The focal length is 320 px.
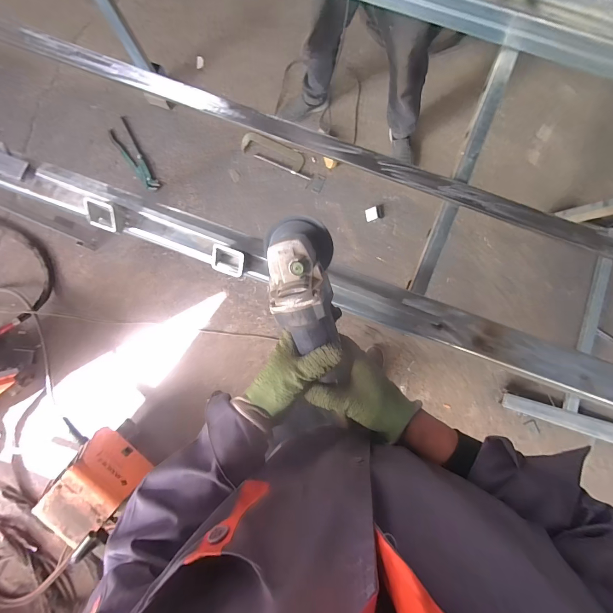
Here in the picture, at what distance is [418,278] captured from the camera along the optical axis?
0.74 metres

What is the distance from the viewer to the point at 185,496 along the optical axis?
0.36m

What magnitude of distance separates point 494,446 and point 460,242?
1.38 meters

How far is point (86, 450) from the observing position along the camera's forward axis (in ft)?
3.98

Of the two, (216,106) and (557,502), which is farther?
(216,106)

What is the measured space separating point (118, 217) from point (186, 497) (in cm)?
55.9

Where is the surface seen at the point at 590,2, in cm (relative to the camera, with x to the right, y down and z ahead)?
(63.8, -68.4, 70.9)

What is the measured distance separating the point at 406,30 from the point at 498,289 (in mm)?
1158

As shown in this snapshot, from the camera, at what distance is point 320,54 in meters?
1.24

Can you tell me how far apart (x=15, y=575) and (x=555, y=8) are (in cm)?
279.1

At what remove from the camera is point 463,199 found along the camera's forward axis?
0.72 meters

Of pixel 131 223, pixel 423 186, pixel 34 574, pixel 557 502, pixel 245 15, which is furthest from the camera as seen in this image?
pixel 245 15

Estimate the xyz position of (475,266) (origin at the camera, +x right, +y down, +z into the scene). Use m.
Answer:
(0.833, -0.197, 1.557)

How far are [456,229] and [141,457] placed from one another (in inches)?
70.30

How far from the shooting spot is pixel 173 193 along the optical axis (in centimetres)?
160.4

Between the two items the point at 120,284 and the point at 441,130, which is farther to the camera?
the point at 441,130

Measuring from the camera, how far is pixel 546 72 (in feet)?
5.04

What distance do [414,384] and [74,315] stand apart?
64.68 inches

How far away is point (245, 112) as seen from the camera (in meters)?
0.79

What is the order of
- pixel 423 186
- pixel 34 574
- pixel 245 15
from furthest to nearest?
pixel 245 15 → pixel 34 574 → pixel 423 186

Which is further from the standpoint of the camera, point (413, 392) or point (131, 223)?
point (413, 392)

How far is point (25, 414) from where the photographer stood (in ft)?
4.87

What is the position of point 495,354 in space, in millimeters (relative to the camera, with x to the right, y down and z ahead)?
(378, 96, 629)
